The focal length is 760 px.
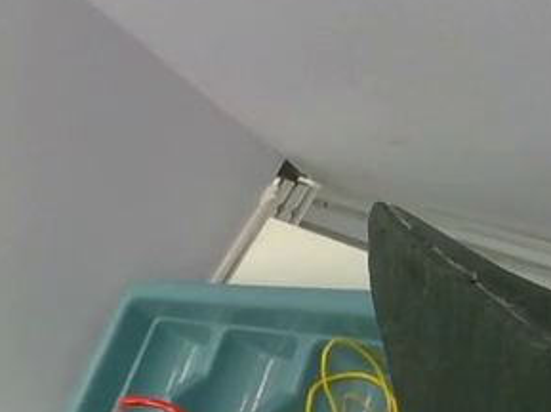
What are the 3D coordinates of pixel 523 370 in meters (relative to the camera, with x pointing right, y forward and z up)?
(0.026, 0.087, -0.018)

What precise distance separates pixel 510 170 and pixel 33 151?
1.488 feet

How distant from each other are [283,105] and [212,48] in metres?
0.091

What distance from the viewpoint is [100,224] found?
0.807 meters

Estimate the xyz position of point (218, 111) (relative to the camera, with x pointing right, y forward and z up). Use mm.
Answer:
(-66, 860, 108)

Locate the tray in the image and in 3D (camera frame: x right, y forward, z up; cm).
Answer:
(208,340), at (-7.0, 78.8, -13.7)

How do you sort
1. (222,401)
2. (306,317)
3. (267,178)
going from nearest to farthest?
1. (306,317)
2. (222,401)
3. (267,178)

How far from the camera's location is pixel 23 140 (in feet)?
2.434

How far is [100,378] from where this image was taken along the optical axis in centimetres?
77.7

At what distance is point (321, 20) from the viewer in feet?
1.726

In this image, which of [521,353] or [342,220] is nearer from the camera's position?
[521,353]

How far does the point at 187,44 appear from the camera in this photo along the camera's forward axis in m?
0.719

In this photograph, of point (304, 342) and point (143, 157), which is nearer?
point (304, 342)

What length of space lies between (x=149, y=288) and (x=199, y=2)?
0.315 meters

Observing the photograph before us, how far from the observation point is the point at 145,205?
32.84 inches

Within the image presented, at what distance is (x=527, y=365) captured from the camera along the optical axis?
86mm

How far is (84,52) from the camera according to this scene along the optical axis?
758 mm

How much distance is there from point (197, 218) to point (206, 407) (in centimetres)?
24.1
